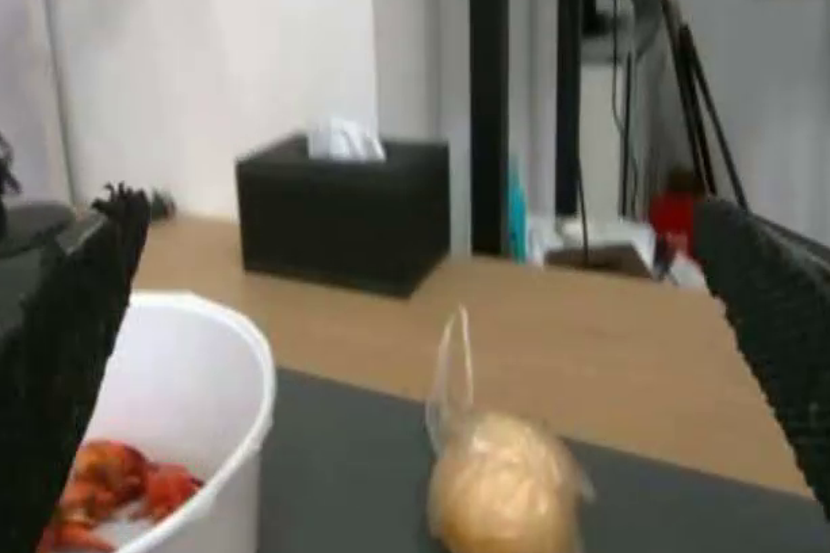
How long is it, the black tissue box?
22.5 cm.

Depth of the black tissue box from the viewer?
65.8 cm.

